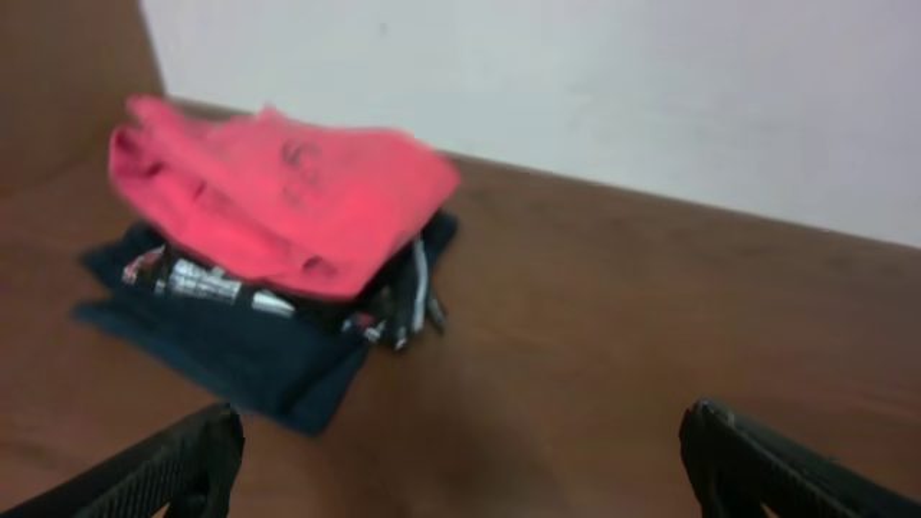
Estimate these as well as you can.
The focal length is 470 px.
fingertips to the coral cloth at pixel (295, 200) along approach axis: 25.5 centimetres
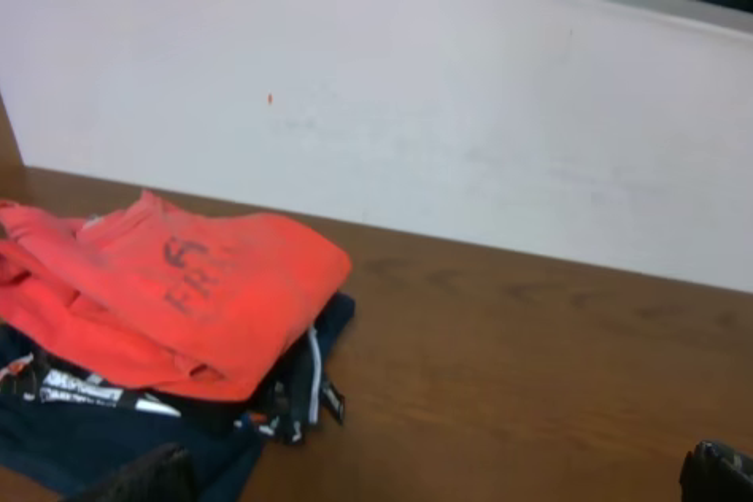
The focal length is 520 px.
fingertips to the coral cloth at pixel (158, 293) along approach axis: 26.0 centimetres
